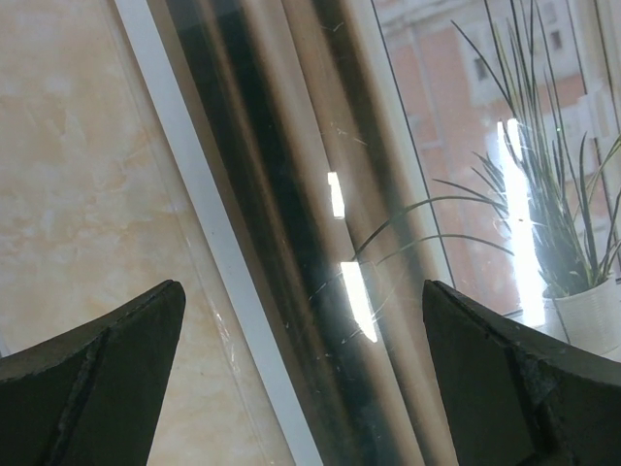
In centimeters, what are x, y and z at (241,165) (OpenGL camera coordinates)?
(-4.0, 3.9, -24.1)

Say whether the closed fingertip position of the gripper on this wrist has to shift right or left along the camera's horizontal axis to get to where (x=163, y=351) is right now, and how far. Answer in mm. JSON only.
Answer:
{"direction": "left", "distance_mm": 41}

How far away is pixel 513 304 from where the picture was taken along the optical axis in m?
0.259

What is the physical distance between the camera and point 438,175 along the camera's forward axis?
243mm

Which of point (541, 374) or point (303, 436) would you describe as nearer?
point (541, 374)

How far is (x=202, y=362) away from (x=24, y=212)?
0.464 feet

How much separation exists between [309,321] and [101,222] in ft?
0.457

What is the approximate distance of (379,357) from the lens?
26.6 centimetres

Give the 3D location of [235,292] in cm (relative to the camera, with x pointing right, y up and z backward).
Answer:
(-4.6, -3.7, -25.7)

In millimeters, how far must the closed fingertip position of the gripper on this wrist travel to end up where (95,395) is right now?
77

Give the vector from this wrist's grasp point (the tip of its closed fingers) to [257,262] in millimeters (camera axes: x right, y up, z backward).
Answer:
(-29, 2, -104)

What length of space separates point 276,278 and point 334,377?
0.247ft

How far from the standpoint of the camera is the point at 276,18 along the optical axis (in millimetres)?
226

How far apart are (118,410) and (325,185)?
0.563 feet

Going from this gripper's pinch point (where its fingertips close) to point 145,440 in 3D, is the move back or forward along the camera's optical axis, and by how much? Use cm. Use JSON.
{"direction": "back", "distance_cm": 3.7}

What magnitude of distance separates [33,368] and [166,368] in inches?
2.42

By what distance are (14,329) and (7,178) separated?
96 millimetres

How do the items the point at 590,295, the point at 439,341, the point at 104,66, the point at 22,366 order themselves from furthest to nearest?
the point at 590,295 > the point at 104,66 > the point at 439,341 > the point at 22,366

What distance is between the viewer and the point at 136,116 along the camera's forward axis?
23.6 centimetres

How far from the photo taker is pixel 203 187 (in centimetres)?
24.4

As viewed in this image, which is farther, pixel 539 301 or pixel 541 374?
pixel 539 301

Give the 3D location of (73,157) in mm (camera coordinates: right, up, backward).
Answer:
(-139, 44, -240)

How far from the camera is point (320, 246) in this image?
0.824 ft

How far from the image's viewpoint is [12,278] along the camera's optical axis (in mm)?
254

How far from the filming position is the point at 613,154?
0.241 metres

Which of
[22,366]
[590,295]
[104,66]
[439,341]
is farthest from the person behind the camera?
[590,295]

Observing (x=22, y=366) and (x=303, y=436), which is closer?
(x=22, y=366)
